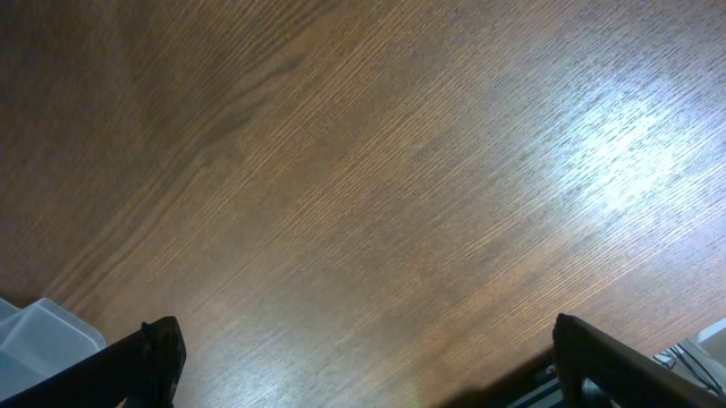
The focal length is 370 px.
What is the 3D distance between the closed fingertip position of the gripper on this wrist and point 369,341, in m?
0.24

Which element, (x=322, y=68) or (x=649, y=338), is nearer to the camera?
(x=322, y=68)

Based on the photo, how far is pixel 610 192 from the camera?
10.31 inches

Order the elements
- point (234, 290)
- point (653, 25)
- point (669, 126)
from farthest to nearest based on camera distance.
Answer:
1. point (234, 290)
2. point (669, 126)
3. point (653, 25)

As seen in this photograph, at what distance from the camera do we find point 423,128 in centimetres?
25.0

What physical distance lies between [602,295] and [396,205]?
186 mm

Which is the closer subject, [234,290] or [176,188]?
[176,188]

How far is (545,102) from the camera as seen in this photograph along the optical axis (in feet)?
0.79

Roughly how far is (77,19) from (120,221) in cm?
14.3

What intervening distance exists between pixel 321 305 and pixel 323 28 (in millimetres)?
211

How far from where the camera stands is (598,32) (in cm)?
22.4

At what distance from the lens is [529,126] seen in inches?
9.72

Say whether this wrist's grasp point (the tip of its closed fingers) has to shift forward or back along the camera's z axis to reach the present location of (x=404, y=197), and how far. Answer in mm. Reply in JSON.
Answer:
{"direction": "forward", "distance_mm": 175}

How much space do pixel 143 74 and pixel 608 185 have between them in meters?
0.33

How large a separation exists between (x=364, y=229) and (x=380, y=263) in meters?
0.03

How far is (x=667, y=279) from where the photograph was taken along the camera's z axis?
287mm

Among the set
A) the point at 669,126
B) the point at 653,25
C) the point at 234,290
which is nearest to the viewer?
the point at 653,25

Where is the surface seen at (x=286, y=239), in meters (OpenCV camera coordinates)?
(-0.057, 0.029, 0.287)

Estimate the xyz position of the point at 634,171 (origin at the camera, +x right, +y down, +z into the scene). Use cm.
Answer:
(19.3, -2.2, 25.6)

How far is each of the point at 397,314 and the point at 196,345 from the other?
0.604 feet

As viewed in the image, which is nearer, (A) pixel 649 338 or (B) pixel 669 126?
(B) pixel 669 126

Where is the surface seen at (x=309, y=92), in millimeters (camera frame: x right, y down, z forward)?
(-34, -73, 245)

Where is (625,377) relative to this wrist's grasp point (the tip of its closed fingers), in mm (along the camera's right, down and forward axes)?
(51, -2, -26)

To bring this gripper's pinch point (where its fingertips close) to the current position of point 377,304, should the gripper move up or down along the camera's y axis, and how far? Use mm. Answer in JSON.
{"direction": "down", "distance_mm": 50}

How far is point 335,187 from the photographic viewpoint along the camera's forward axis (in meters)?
0.27

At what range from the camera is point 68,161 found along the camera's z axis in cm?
27.0

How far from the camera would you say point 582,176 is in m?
0.26
